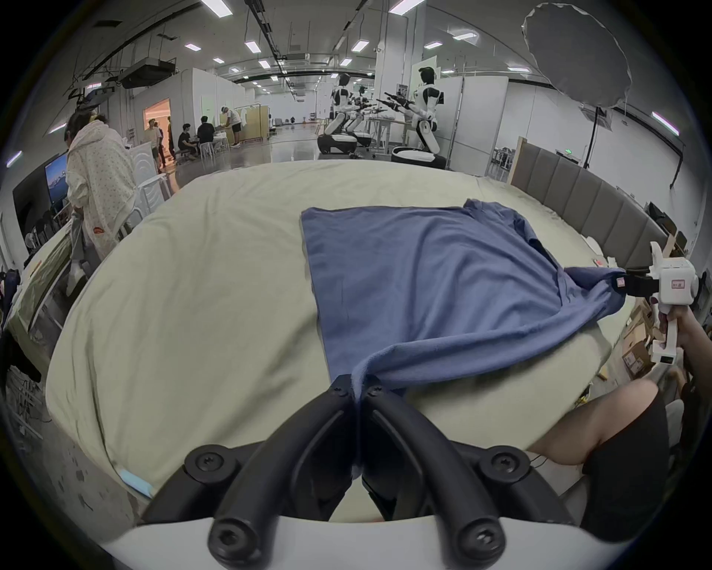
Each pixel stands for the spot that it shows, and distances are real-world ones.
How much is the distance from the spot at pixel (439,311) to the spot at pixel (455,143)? 385.3cm.
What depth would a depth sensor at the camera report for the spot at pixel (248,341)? 20.9cm.
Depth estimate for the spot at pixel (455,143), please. 278.1cm.
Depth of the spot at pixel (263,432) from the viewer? 14.5cm.
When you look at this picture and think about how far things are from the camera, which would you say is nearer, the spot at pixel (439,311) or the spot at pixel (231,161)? The spot at pixel (439,311).
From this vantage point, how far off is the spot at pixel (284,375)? 18.7cm.
